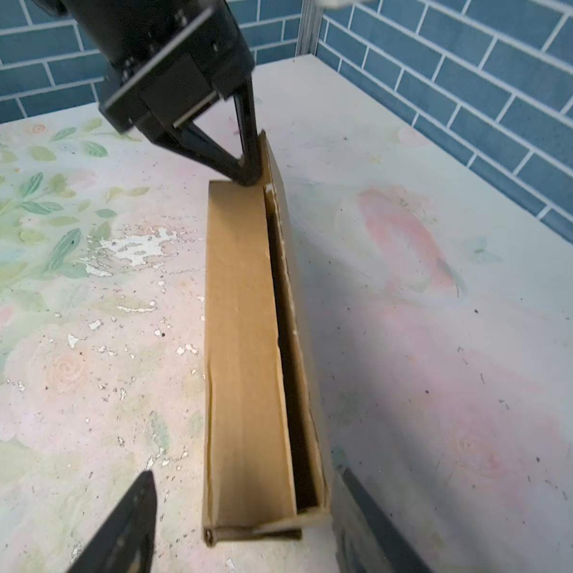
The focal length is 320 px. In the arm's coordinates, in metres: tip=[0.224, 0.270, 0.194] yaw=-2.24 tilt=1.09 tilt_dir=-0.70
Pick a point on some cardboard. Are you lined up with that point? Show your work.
Cardboard: pixel (268, 472)
Spot straight below the gripper: (232, 499)
Offset right in the image ≈ 0.014 m
Offset up in the image ≈ 0.008 m
Image right, in the arm's axes = (cos(yaw), sin(yaw)) = (cos(-2.24), sin(-2.24)) = (-0.620, -0.784)
Image up, in the arm's axes = (-sin(yaw), cos(yaw)) = (0.784, -0.620)
Move = offset right × image right + offset up × image up = 0.014 × (-0.620, -0.784) + 0.008 × (0.784, -0.620) = (-0.002, -0.016) m
Target = tip + move = (0.224, 0.270) + (-0.002, -0.016) = (0.222, 0.254) m
Distance to move = √((-0.002)² + (-0.016)²) = 0.016 m
Lined up (within 0.02 m)? 0.016 < 0.02, so yes
